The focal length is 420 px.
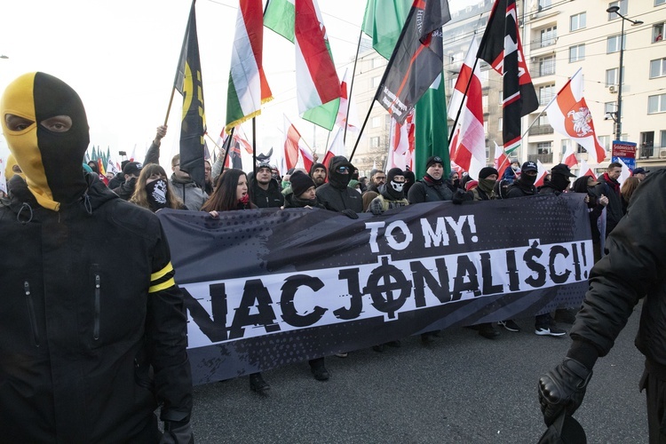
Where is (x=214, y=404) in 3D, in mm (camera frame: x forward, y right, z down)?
(3430, -957, 1473)

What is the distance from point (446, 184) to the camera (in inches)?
227

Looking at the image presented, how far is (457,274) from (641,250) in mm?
3017

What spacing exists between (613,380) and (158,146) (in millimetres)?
5225

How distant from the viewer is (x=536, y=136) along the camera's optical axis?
1735 inches

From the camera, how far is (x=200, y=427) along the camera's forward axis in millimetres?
3076

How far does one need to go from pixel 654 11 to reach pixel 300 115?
41.0 metres

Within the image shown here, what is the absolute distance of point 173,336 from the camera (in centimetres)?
151

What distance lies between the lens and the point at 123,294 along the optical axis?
1384mm

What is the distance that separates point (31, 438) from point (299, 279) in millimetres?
2671

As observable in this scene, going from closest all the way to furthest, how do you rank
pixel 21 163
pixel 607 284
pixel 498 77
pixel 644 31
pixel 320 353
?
pixel 21 163 → pixel 607 284 → pixel 320 353 → pixel 644 31 → pixel 498 77

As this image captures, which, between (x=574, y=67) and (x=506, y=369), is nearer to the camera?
(x=506, y=369)

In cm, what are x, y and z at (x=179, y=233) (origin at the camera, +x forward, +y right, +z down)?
(363, -131, 9)

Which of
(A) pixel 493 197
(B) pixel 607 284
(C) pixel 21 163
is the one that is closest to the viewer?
(C) pixel 21 163

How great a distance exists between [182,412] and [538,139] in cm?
4834

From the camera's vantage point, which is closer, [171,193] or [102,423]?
[102,423]

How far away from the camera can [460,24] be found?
57125mm

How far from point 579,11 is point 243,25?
45080 millimetres

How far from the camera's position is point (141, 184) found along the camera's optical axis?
13.4 ft

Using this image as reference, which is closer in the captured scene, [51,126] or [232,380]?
[51,126]

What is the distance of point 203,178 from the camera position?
465cm

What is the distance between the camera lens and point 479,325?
4.90 m

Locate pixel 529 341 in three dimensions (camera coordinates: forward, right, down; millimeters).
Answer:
(4668, 2161, 1312)
